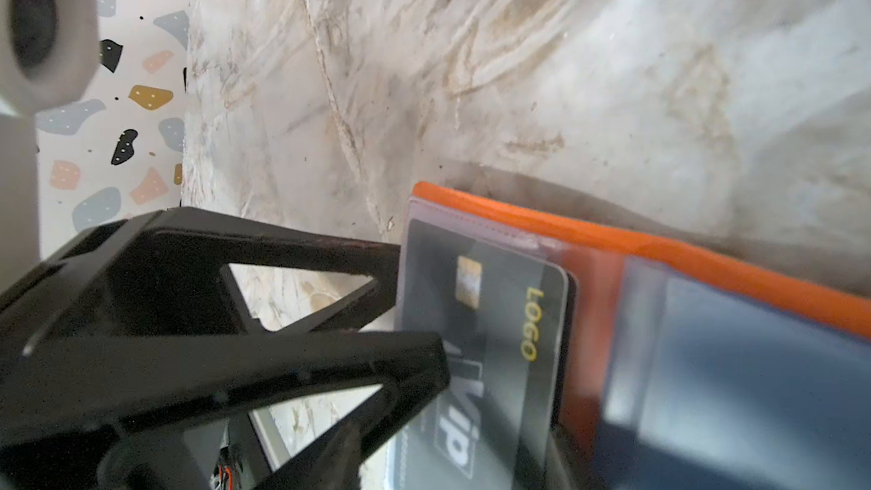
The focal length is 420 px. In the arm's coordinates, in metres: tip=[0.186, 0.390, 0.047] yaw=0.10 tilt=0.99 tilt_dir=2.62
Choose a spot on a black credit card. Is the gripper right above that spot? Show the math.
Black credit card: pixel (482, 294)
Spot straight below the gripper: (485, 432)
Error right in the picture: about 0.000 m
Error up in the picture: about 0.031 m
Picture right, in the arm's axes = (cos(yaw), sin(yaw)) = (cos(0.10), sin(0.10)) = (0.995, 0.100)
Picture up, in the arm's axes = (-sin(yaw), cos(yaw)) = (-0.100, 0.995)
Move = error right * picture right + error up * picture up = 0.000 * (0.995, 0.100) + 0.031 * (-0.100, 0.995) = (-0.003, 0.031) m
Target = tip + move = (0.186, 0.390) + (-0.003, 0.031) = (0.183, 0.421) m
Distance to move = sqrt((-0.003)^2 + 0.031^2) = 0.031 m
Lined up (within 0.02 m)? 0.031 >= 0.02, so no
